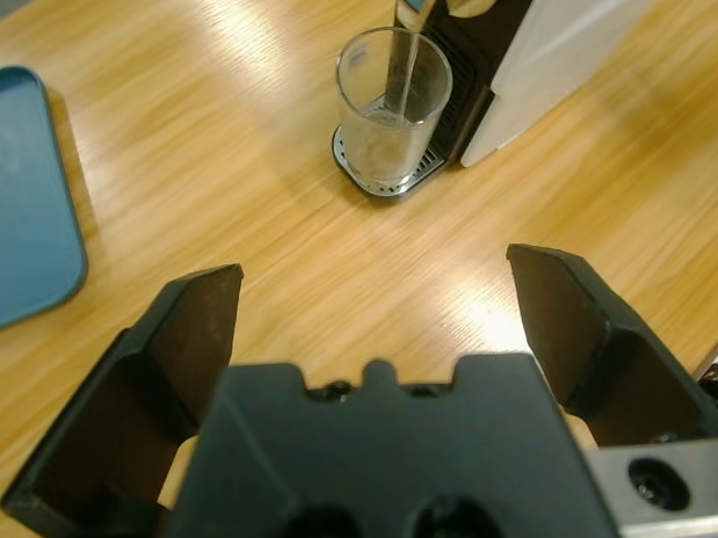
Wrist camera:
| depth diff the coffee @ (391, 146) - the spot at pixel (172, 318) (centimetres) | 16 |
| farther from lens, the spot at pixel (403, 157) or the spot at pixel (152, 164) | spot at pixel (152, 164) |
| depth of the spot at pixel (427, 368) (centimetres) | 28 |
